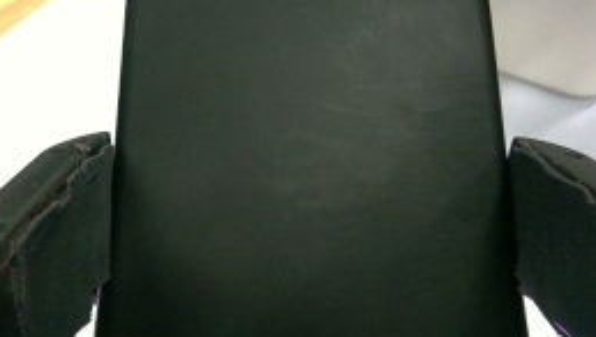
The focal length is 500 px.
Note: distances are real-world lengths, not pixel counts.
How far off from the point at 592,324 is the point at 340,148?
0.142 feet

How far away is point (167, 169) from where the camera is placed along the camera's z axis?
0.277 ft

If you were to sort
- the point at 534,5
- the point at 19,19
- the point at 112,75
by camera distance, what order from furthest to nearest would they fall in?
the point at 19,19 → the point at 112,75 → the point at 534,5

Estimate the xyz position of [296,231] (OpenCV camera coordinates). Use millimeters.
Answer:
(0, 10, 83)

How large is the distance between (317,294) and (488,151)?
3.8cm

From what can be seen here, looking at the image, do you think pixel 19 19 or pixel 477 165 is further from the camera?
pixel 19 19

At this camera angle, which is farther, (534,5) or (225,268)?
(534,5)

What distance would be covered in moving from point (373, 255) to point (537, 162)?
2.9cm

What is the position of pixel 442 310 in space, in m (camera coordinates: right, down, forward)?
(0.022, 0.022, 0.081)

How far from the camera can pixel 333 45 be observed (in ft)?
0.304

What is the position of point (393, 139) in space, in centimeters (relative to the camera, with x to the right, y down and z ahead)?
(1.6, -0.5, 8.8)

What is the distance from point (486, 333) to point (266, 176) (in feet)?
0.139

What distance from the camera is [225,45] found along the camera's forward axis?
0.092m

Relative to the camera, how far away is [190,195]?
8.4 cm

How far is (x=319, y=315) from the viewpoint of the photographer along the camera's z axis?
8.0cm

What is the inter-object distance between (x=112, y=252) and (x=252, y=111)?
0.034 meters

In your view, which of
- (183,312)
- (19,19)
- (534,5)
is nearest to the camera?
(183,312)

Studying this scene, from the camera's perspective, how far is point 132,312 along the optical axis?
0.080 m

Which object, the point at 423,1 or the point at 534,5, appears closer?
the point at 423,1

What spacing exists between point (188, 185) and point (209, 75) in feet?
0.069

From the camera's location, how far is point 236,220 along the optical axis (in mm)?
83

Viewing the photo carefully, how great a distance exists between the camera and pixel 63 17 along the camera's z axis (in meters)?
0.364

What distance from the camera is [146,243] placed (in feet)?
0.268
